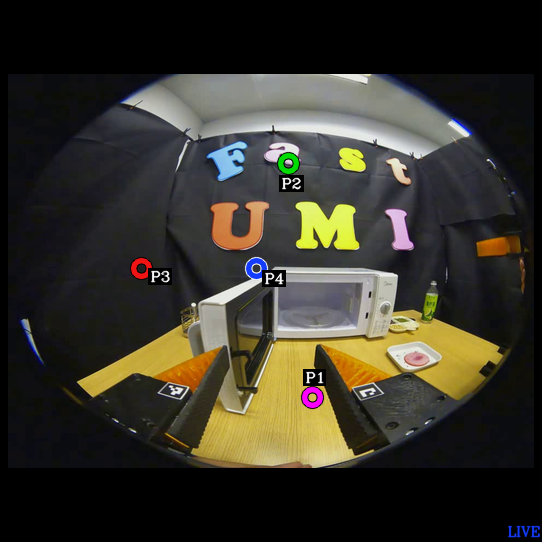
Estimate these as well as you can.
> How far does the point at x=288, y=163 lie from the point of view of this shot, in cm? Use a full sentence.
The distance from the camera to the point at x=288, y=163 comes out to 82.9 cm.
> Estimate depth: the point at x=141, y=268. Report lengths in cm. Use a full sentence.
The range from the camera to the point at x=141, y=268 is 64.4 cm.
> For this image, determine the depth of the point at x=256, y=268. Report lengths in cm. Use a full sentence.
Seen from the camera, the point at x=256, y=268 lies at a depth of 82.0 cm.
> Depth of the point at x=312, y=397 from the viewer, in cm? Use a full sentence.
Along the camera's viewing axis, the point at x=312, y=397 is 23.4 cm out.
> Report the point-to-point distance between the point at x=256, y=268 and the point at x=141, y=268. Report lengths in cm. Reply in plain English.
Straight-line distance, the point at x=256, y=268 to the point at x=141, y=268: 55.8 cm.
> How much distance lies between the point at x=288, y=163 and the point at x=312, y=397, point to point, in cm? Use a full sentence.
Going straight from the point at x=288, y=163 to the point at x=312, y=397 covers 114.2 cm.
